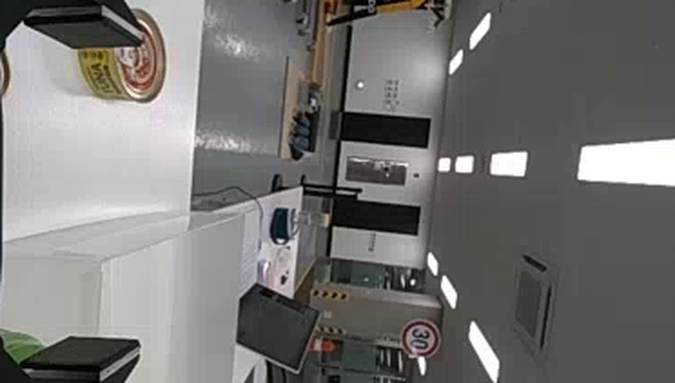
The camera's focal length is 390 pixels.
### Is the spot at (13, 309) farther from the camera than the spot at (363, 55)?
A: Yes
B: No
B

### What is the Euclidean distance between the spot at (207, 373) and the spot at (15, 273)?
A: 19.6 cm
B: 32.6 cm
B

### Judging from the image, how far is the spot at (13, 309) from the spot at (233, 258)?
A: 27.2 cm
B: 14.3 cm
A

### Compute the norm of the vector from the spot at (191, 351) to the spot at (204, 347).
A: 1.7 cm
B: 3.7 cm
A

